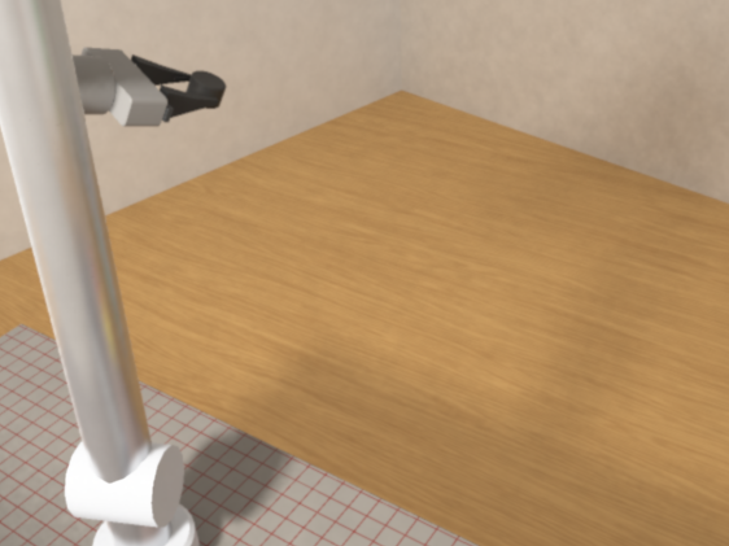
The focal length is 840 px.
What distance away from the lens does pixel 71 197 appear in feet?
1.814

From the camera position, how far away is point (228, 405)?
89.46 inches

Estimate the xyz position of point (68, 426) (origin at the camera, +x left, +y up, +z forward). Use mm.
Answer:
(320, -165, 908)

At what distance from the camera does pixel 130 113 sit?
0.724 metres

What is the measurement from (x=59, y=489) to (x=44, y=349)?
239 mm

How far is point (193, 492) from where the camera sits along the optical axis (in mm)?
822

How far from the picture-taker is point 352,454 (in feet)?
6.894

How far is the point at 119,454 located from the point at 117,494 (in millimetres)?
37

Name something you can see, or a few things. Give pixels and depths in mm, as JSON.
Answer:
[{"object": "cylinder", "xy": [206, 86], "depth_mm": 804}]

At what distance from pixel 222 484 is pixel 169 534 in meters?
0.104

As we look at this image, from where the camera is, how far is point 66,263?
0.571 metres

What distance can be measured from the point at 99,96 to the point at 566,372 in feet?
6.002

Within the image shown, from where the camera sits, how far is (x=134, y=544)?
70.7 centimetres

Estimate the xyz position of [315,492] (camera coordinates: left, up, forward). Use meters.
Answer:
(0.047, -0.213, 0.815)

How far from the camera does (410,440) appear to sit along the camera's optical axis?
2133 millimetres
